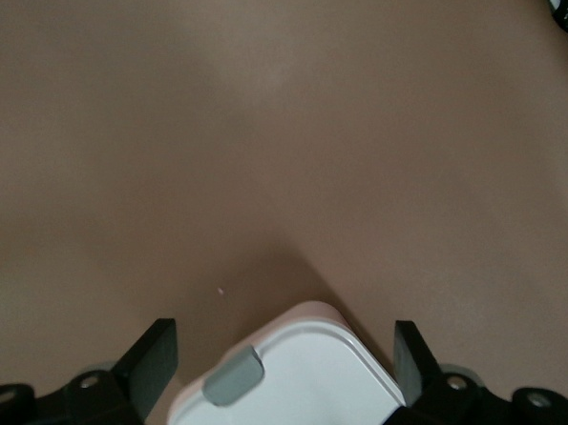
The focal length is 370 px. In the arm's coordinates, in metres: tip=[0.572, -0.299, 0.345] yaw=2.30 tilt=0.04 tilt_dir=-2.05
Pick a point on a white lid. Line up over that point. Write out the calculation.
White lid: at (321, 377)
Going straight down, the gripper lands at: (305, 233)
Error right in the image ~ 0.017 m
Error up in the image ~ -0.122 m
Image right, in the arm's axes = (cos(yaw), sin(yaw)) = (cos(2.30), sin(2.30)) = (-0.666, 0.746)
Image up, in the arm's axes = (-sin(yaw), cos(yaw)) = (-0.746, -0.666)
Move = error right * image right + error up * image up = 0.017 * (-0.666, 0.746) + (-0.122) * (-0.746, -0.666) = (0.080, 0.094) m
New position = tip + move = (0.572, -0.299) + (0.080, 0.094) = (0.652, -0.205) m
Length of the move = sqrt(0.080**2 + 0.094**2) = 0.123 m
Lined up to begin with (within 0.02 m)? 0.123 >= 0.02, so no
